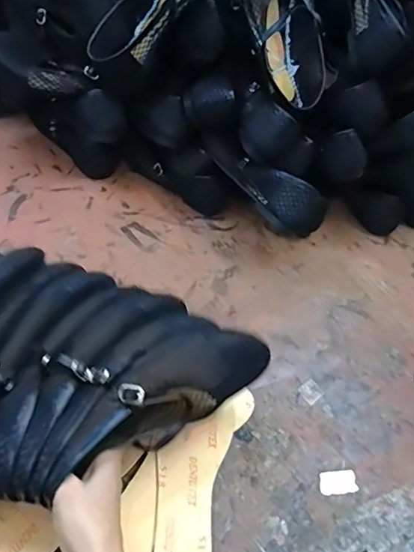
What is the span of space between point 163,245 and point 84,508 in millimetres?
384

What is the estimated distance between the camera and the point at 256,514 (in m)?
0.46

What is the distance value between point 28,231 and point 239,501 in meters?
0.42

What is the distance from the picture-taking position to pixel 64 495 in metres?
0.35

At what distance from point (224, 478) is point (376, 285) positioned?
0.35 m

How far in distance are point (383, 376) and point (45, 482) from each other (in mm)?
406

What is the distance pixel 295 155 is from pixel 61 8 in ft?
1.19

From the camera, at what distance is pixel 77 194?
2.265 feet

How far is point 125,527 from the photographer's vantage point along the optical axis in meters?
0.42

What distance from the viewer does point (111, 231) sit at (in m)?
0.66

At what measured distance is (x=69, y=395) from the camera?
0.40m

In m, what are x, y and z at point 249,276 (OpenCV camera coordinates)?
(0.057, -0.001, 0.649)

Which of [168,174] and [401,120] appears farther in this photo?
[168,174]

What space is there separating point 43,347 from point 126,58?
1.310ft

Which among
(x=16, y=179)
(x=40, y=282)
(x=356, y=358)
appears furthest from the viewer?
(x=16, y=179)

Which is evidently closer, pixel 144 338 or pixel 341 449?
pixel 144 338

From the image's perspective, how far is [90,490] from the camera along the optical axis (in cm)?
36.1

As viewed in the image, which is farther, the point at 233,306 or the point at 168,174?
the point at 168,174

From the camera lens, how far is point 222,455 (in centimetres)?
48.4

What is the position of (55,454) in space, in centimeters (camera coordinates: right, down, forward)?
(-11.8, 13.9, 37.1)

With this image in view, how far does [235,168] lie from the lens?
2.074ft

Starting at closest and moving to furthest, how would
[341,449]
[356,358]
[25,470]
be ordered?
[25,470] → [341,449] → [356,358]

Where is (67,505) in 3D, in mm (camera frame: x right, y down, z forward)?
(-101, 166, 347)
